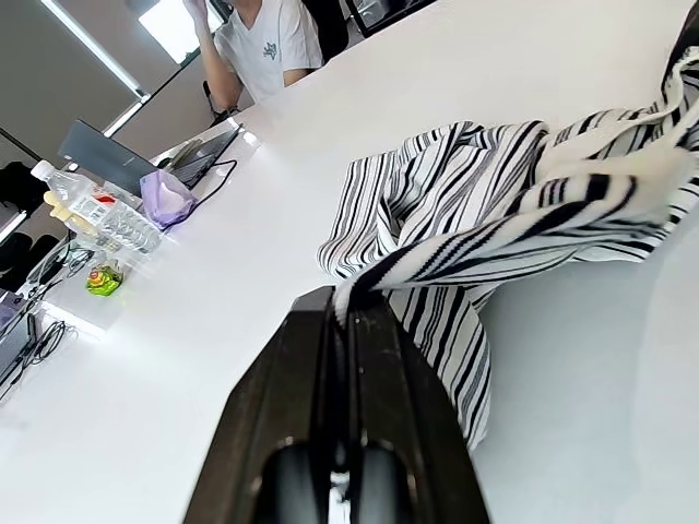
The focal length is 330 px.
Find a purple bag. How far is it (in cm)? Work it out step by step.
Pixel: (168, 201)
Edge pixels: (142, 177), (183, 218)
Size in pixels = sqrt((183 - 142)**2 + (218 - 177)**2) = 58 px
Real size ~ 11.9 cm
Distance = focal length * real size / size in pixels = 330 * 11.9 / 58 = 67.7 cm
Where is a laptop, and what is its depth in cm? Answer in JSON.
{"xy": [98, 153], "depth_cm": 74.2}
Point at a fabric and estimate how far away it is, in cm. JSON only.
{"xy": [457, 213], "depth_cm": 21.1}
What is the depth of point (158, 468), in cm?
26.9
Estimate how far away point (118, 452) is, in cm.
31.2
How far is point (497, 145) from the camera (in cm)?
23.4
